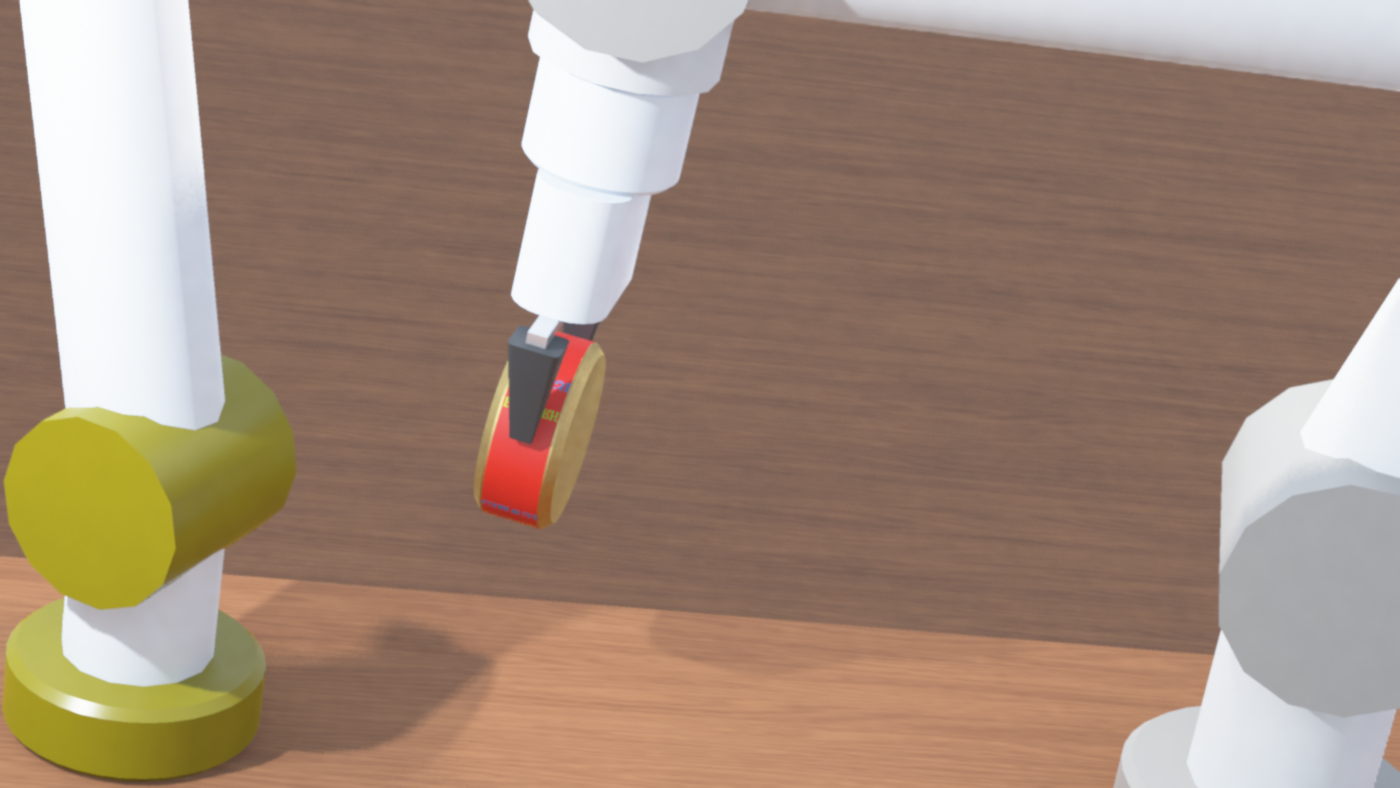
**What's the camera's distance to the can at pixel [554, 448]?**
Approx. 4.1 feet

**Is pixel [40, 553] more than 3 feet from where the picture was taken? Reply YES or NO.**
YES

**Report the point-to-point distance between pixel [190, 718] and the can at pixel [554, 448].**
Approx. 0.6 feet

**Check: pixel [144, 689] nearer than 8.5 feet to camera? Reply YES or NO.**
YES

